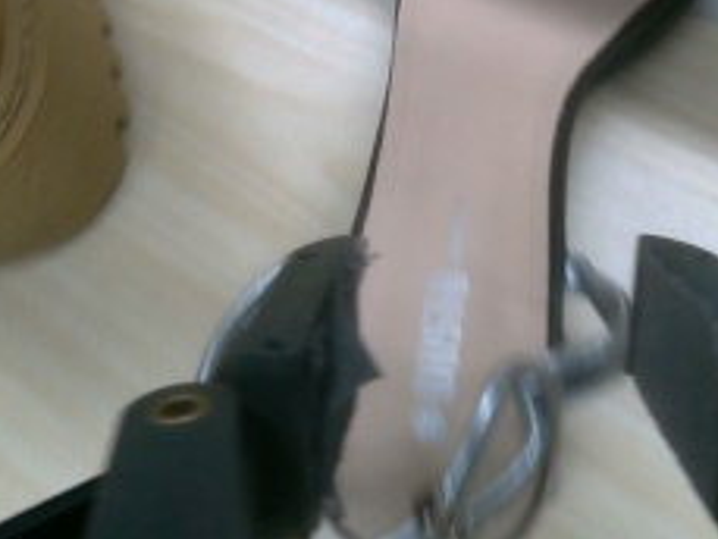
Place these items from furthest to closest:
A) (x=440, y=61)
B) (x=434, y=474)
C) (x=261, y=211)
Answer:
(x=261, y=211) > (x=440, y=61) > (x=434, y=474)

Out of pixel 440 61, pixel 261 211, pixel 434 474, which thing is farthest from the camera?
pixel 261 211

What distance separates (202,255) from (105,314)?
0.124 ft

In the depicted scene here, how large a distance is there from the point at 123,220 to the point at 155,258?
1.8 cm

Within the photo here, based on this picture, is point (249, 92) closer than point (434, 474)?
No

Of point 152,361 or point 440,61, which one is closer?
point 440,61

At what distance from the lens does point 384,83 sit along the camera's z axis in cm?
21.6

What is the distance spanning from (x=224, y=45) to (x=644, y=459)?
18.5cm

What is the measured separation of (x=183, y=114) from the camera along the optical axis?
234 millimetres

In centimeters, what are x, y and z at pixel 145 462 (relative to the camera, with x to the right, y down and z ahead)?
(-1.9, 1.7, 6.4)

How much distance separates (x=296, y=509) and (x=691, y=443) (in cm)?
4.8

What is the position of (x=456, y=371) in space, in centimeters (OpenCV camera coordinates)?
(2.6, 2.7, 17.9)

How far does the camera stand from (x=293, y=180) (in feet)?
0.72

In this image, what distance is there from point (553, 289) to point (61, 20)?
0.545 ft

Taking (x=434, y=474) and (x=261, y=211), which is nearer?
(x=434, y=474)

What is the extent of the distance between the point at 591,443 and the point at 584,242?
56mm

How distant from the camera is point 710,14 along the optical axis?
7.47 inches

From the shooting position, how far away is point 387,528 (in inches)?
6.97

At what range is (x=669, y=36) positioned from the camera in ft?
0.63

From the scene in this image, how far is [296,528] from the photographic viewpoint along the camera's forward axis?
0.08 metres

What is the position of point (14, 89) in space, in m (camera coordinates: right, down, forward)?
(-0.094, -0.050, 0.196)

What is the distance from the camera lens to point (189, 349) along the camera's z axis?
0.22 metres

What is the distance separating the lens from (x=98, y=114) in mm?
220
